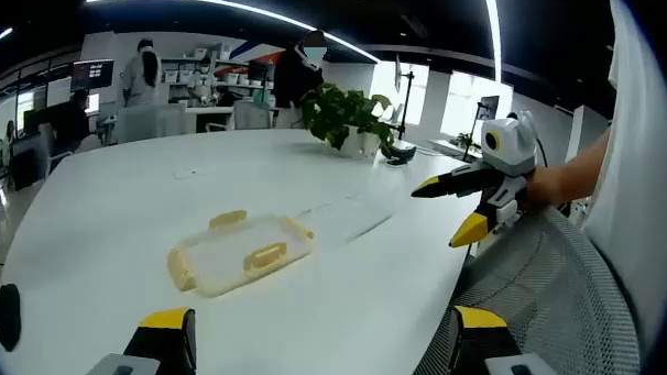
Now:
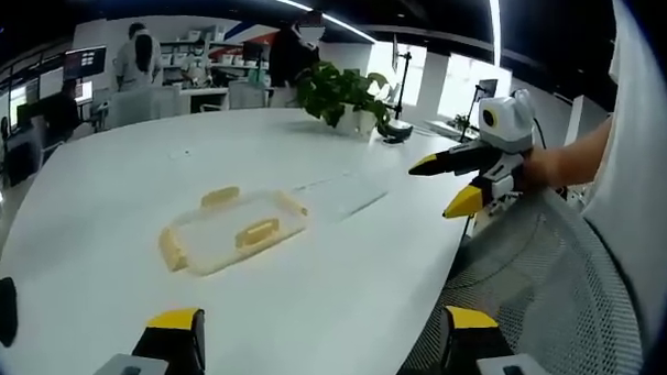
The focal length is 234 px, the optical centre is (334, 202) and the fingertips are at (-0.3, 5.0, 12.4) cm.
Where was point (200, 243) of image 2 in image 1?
[209, 265]
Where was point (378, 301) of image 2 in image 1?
[383, 323]
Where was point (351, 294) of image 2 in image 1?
[357, 316]
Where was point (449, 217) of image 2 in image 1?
[455, 246]
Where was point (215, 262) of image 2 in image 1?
[223, 284]
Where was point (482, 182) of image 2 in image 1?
[487, 208]
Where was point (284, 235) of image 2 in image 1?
[291, 259]
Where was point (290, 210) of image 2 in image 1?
[296, 234]
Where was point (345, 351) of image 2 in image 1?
[350, 370]
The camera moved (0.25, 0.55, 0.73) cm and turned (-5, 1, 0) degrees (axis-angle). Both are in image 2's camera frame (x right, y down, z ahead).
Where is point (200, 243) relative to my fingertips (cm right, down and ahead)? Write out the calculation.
Match in image 1: (209, 265)
Lens distortion: too large to triangulate
Depth by eye ~ 24.8 cm
Right of the camera ~ -16.2 cm
Down from the camera ~ 4.9 cm
From the fingertips = (right, down, depth) - fingertips = (-16.2, 4.9, 24.8) - (-0.3, 5.0, 12.4) = (-15.9, -0.1, 12.4) cm
Would the fingertips close on that exact spot? no
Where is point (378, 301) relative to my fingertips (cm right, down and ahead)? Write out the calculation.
Match in image 1: (383, 323)
Lens distortion: too large to triangulate
Depth by eye ~ 22.7 cm
Right of the camera ~ 4.6 cm
Down from the camera ~ 10.4 cm
From the fingertips = (right, down, depth) - fingertips = (4.6, 10.4, 22.7) - (-0.3, 5.0, 12.4) = (4.9, 5.4, 10.3) cm
Would the fingertips close on that exact spot? no
